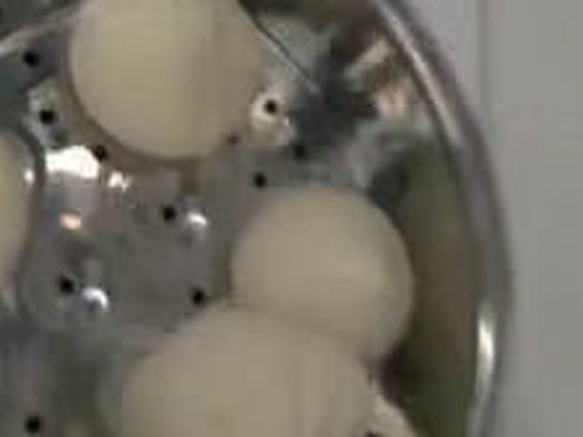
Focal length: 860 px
What's the range from the camera to point <32, 136>? Answer: 328 mm
How much farther into the scene does point <563, 433> lie than point <42, 180>? Answer: 192 mm
depth from camera for point <459, 175> Answer: 330 mm
Give me the range from the camera to point <540, 193>. Answer: 571 mm
I'd like to know the distance between point <459, 175> and point <6, 370>. Answer: 182 mm
Calculate the distance from point <42, 180> to point <563, 433>. Answer: 350 mm
How far does point <48, 261> lie from the point of view of this shot? Answer: 318 mm
Depth to point <6, 370>, please. Answer: 301 mm
